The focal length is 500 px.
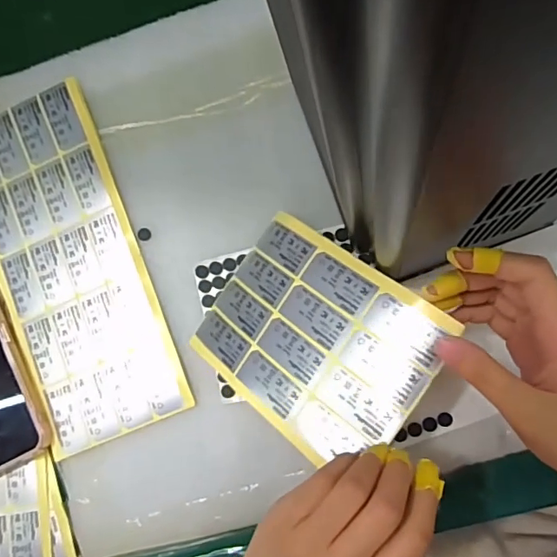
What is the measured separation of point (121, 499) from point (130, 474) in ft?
0.066

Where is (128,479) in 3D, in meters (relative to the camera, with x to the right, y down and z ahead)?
(-0.112, 0.153, 0.377)

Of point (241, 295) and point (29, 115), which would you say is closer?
point (241, 295)

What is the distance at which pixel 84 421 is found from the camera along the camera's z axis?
383 millimetres

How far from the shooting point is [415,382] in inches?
11.08

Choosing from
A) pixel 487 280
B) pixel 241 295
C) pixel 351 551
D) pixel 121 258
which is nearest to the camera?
pixel 351 551

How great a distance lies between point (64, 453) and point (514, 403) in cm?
32.2

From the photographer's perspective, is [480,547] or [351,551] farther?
[480,547]

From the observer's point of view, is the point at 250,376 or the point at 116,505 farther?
the point at 116,505

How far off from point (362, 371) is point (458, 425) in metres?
0.096

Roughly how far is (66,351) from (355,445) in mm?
237

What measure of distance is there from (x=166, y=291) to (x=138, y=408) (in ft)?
0.296

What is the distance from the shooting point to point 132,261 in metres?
0.398

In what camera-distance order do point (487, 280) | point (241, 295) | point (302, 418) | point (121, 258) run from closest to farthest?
point (487, 280) < point (302, 418) < point (241, 295) < point (121, 258)

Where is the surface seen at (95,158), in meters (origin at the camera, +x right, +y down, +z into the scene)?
(-0.143, -0.093, 0.414)

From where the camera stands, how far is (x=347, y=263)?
0.320 meters

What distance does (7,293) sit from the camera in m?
0.414

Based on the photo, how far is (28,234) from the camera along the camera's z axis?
0.417 metres

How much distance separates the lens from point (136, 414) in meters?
0.377

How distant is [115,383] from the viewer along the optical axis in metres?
0.385

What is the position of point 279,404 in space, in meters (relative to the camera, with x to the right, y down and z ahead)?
(0.001, 0.082, 0.317)

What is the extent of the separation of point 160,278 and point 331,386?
166mm

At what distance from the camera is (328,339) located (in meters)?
0.310
